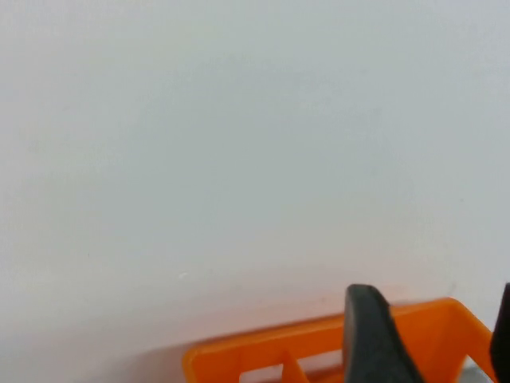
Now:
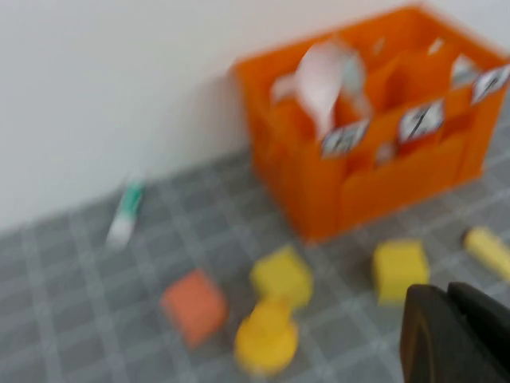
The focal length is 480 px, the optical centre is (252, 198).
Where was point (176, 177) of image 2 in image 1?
out of view
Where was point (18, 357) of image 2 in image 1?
out of view
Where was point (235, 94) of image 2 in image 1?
[172, 370]
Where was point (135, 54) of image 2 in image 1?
[30, 318]
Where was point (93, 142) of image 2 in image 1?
out of view
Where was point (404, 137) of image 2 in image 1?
out of view
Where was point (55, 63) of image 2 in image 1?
out of view
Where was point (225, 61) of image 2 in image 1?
[166, 331]
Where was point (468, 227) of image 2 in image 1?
out of view
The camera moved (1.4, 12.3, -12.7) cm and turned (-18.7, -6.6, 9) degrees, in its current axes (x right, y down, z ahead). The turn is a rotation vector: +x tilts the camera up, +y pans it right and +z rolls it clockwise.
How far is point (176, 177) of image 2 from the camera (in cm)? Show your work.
Match in image 1: out of view, so can't triangulate
Estimated depth ≈ 56.4 cm
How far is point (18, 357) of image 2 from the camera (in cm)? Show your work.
Match in image 1: out of view, so can't triangulate
Estimated depth ≈ 42.7 cm
